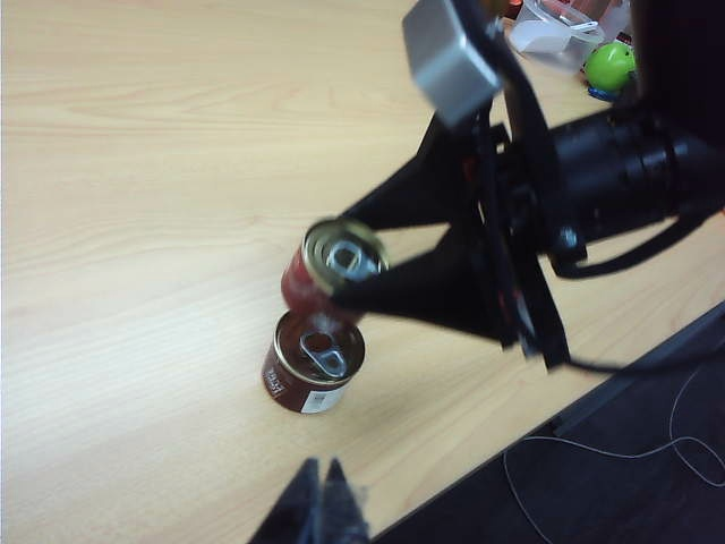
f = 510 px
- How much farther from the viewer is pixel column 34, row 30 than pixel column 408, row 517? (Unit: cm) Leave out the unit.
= 19.0
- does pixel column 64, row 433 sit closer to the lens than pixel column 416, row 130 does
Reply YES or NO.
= YES.
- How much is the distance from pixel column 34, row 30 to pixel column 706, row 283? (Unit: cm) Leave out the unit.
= 75.3
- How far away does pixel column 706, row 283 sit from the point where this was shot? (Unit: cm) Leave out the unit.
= 59.6
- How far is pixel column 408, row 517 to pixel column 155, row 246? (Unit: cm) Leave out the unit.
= 24.2
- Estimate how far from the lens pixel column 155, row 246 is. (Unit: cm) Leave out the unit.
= 36.0
